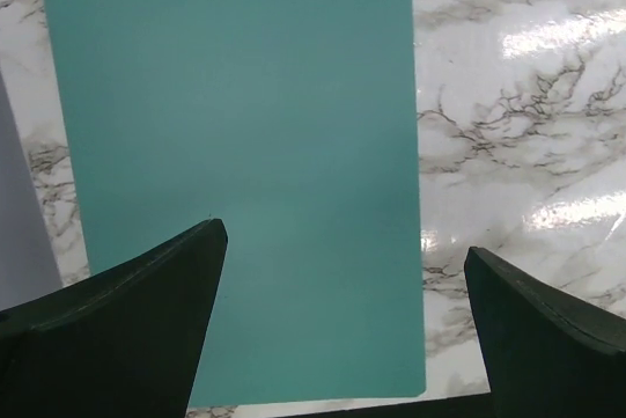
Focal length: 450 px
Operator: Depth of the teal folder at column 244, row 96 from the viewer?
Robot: Roughly 310 mm
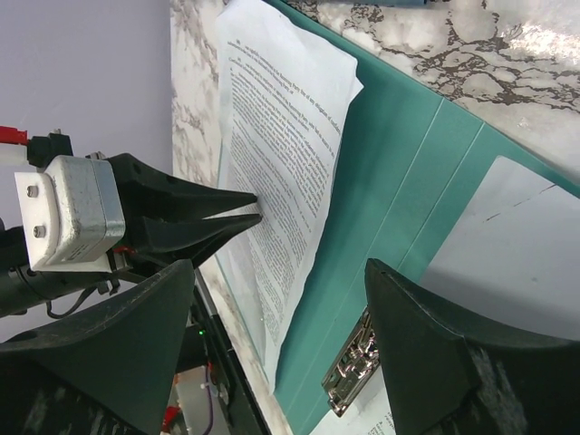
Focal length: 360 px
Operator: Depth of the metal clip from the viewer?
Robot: Roughly 188 mm
